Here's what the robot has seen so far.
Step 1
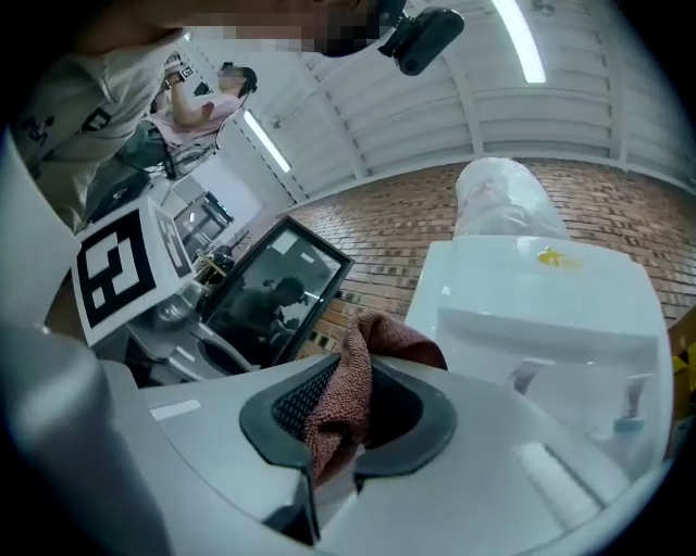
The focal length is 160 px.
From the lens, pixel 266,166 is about 288.1cm away.
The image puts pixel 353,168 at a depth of 211.1cm.
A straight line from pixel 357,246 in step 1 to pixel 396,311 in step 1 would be 55.5cm long.
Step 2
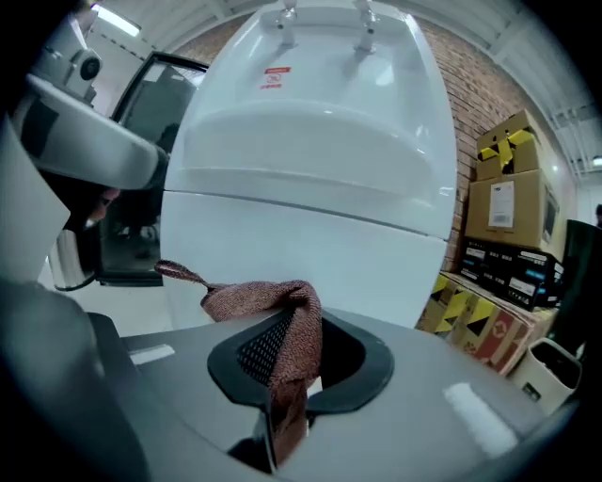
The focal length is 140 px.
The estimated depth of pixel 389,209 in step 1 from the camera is 116.7cm.
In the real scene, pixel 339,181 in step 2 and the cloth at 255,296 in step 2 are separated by 10.9cm, point to point.
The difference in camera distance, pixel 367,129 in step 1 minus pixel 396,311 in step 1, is 112.2cm.
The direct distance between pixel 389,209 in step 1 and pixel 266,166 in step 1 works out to 322.2cm.
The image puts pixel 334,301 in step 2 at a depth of 10.7cm.
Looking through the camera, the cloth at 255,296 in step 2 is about 10.8cm away.
